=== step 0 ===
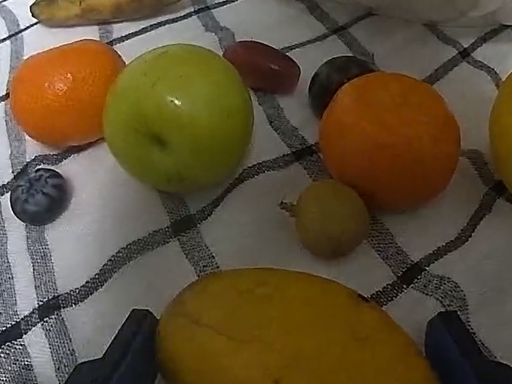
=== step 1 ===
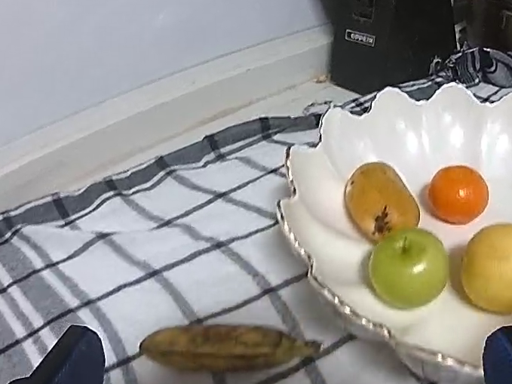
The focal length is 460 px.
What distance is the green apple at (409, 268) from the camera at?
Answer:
10.1 in
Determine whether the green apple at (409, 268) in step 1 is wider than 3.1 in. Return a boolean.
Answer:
false
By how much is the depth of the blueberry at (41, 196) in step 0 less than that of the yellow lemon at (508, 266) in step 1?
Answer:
3.9 in
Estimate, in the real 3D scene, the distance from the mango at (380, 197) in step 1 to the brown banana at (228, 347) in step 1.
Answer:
5.6 in
